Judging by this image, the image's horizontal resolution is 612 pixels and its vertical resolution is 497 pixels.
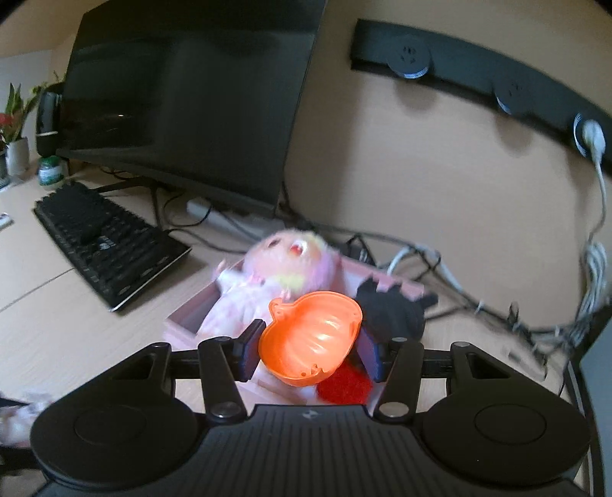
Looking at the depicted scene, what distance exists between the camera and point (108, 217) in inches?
14.35

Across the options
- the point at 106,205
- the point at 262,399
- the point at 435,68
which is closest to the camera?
the point at 262,399

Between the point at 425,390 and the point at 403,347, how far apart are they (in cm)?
23.0

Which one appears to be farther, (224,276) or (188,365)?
(224,276)

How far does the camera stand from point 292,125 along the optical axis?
0.302 m

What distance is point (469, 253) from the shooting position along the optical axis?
0.382 m

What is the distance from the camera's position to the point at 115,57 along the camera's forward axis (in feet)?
1.162

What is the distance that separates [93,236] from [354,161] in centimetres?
41.1

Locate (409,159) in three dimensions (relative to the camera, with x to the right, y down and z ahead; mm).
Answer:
(140, -139, 374)

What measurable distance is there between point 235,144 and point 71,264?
0.979 feet

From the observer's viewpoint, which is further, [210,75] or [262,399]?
[210,75]

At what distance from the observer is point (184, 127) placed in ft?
1.164

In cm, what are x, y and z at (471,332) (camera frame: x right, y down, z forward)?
(23.4, 10.9, 36.0)

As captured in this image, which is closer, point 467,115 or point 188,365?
point 188,365

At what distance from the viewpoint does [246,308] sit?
0.228m

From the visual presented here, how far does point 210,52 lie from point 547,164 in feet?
1.619

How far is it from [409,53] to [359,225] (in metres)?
0.273

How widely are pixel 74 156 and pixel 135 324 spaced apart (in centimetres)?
54.6

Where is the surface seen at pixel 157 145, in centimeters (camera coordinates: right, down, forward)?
(-24.5, -17.9, 38.4)

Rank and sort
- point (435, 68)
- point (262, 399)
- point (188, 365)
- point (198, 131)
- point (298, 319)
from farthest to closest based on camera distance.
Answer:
point (198, 131), point (435, 68), point (262, 399), point (298, 319), point (188, 365)

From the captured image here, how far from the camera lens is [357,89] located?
362 mm

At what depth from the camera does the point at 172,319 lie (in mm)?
209

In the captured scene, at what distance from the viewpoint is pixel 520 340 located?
350mm
